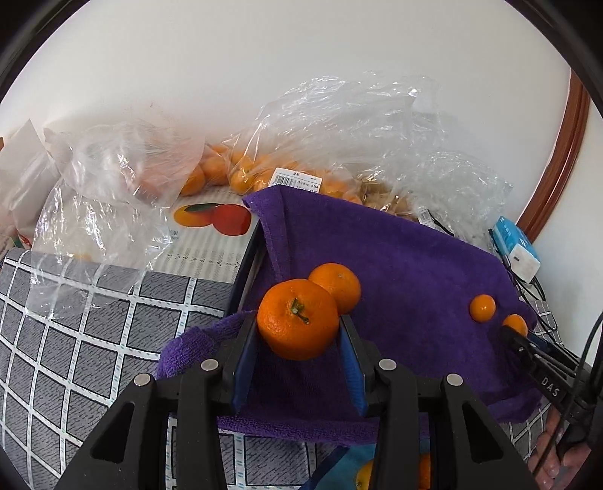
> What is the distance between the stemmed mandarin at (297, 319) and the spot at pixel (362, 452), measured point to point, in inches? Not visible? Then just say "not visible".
4.1
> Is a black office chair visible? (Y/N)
N
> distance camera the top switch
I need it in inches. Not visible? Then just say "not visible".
not visible
